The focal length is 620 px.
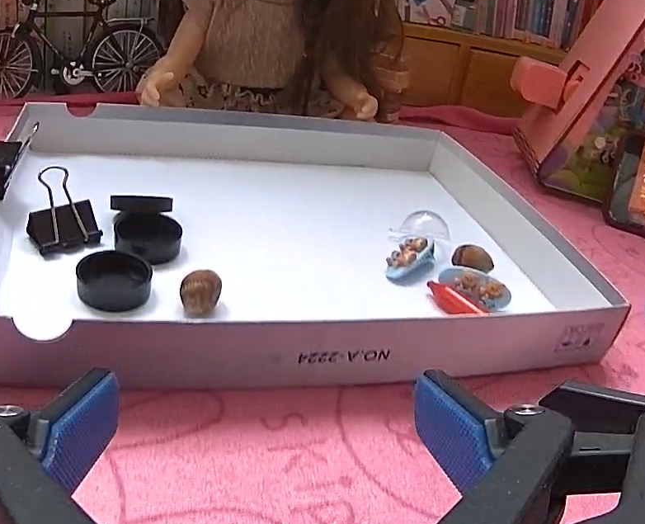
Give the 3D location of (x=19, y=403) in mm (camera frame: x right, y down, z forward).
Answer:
(-108, 52, 198)

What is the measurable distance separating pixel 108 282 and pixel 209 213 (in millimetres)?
102

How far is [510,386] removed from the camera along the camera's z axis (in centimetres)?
26.8

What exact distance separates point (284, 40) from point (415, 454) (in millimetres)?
338

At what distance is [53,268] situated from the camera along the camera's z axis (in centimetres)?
26.7

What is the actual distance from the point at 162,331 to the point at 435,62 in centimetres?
48.2

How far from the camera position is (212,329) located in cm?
21.0

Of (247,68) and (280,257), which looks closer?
(280,257)

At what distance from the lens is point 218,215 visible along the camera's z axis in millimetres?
347

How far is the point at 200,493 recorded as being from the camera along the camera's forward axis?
0.613 feet

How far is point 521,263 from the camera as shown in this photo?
0.362 m

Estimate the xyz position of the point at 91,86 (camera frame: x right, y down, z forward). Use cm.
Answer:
(-19.6, -14.9, 48.3)

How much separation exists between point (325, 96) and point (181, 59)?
11.5cm

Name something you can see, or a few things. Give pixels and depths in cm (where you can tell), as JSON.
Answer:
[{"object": "clear dome", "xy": [426, 225]}, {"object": "brown nut", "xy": [200, 291], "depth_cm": 25.6}, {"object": "toy bicycle", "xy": [63, 49], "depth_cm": 47.2}, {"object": "doll", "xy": [266, 8], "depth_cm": 43.7}, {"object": "black binder clip", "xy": [63, 225], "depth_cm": 28.2}, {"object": "shallow white box tray", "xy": [275, 357], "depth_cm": 22.5}]

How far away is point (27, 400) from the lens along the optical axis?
201 millimetres

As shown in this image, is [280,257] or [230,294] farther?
[280,257]

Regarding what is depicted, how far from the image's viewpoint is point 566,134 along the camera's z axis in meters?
0.468

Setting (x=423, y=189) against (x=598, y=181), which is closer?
(x=423, y=189)
